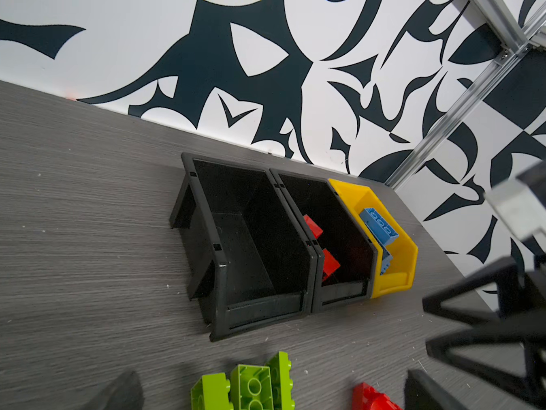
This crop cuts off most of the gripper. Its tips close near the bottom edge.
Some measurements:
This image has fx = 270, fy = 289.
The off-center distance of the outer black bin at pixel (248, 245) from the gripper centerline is 26 mm to the left.
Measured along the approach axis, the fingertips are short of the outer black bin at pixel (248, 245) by 262 mm.
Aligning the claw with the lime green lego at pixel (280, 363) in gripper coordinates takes 12 mm to the right and 123 mm down.
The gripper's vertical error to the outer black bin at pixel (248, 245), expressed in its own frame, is 93 mm down.
